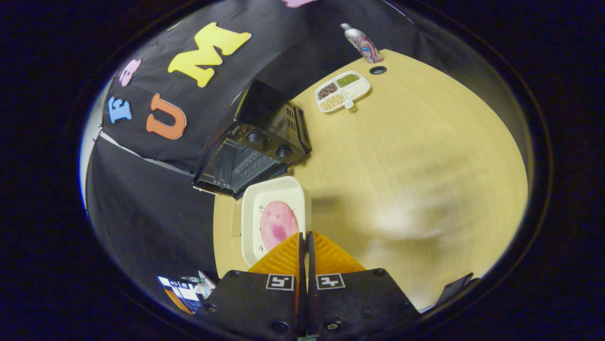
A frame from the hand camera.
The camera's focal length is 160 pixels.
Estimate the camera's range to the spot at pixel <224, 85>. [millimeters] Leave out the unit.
483
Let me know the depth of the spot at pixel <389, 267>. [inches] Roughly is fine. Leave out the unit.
6
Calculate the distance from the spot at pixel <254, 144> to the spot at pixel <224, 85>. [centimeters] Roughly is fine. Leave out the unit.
49
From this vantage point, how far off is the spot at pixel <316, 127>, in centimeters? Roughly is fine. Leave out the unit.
38
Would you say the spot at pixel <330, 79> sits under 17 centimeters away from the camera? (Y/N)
N.
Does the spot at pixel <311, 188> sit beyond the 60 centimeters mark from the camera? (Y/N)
N.
